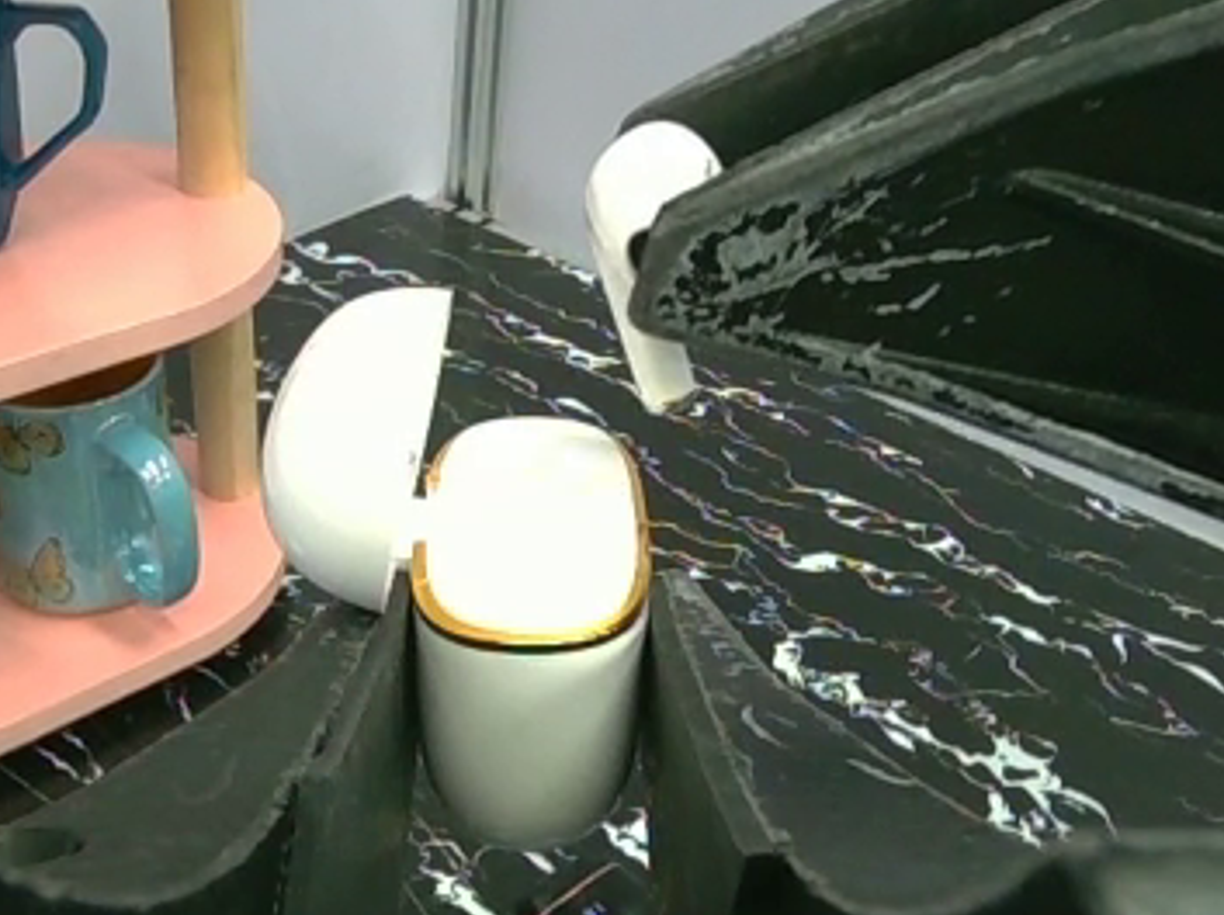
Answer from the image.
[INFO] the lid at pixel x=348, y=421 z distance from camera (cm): 12.2
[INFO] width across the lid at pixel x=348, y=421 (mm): 14
